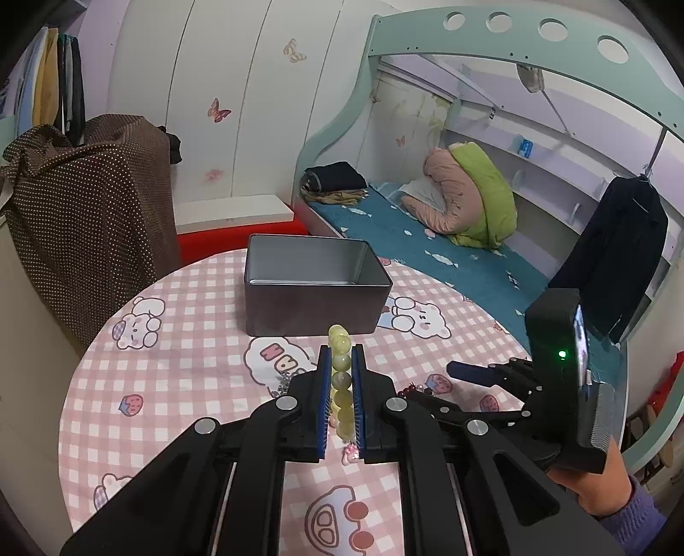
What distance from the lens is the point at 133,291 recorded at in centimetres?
58.0

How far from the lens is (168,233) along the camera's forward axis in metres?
0.838

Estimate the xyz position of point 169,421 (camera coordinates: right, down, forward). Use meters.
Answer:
(-0.143, 0.111, 0.163)

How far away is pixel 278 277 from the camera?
1.096ft

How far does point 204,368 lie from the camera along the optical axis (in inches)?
8.44

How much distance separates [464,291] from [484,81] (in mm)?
1742

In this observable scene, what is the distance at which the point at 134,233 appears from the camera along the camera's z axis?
524 mm

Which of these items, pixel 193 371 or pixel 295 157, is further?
pixel 295 157

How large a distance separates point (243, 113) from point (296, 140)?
362 millimetres

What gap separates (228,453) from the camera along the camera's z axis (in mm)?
62

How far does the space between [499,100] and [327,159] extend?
138.0 centimetres

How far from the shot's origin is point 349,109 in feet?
4.437

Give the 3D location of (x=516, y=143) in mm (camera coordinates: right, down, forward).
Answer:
(1150, -948, 1288)

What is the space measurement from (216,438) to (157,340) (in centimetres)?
22.2

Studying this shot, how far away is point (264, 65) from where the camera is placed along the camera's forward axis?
972 millimetres

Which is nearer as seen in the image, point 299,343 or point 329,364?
point 329,364

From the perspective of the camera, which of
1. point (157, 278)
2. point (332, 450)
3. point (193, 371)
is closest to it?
point (332, 450)

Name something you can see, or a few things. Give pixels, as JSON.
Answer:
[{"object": "open grey tin", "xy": [314, 284]}]
